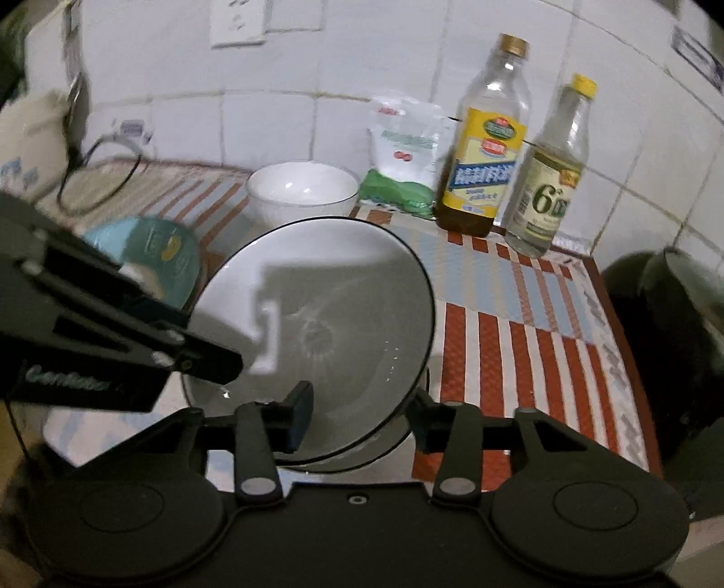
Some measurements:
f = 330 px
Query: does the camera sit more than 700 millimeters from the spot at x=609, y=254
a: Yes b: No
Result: b
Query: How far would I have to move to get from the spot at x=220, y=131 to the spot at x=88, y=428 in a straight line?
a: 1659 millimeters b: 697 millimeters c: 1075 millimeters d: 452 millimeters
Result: d
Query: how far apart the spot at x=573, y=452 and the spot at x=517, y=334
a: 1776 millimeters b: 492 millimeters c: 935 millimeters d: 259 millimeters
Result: d
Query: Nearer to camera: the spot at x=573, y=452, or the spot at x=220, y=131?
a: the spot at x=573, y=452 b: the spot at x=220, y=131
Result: a
